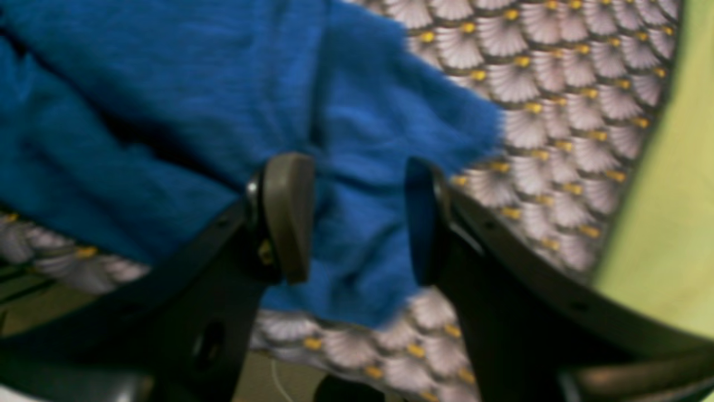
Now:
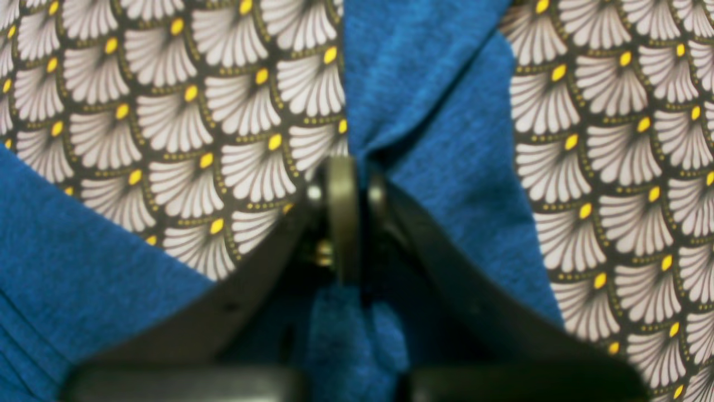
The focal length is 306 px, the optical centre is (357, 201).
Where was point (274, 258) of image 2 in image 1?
on the gripper
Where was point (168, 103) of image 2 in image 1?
out of view
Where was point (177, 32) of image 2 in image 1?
out of view
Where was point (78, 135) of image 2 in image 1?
out of view
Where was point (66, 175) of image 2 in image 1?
out of view
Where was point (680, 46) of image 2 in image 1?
out of view
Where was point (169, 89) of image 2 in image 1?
out of view
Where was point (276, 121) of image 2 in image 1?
out of view
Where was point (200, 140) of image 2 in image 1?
out of view
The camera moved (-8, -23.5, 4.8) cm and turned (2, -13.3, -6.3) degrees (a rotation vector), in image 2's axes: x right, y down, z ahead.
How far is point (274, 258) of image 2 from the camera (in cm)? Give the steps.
In image 1: it moves with the camera, so can't triangulate
Depth: about 7.1 cm
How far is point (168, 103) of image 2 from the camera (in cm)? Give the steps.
In image 1: out of view, so can't triangulate
Depth: about 12.0 cm
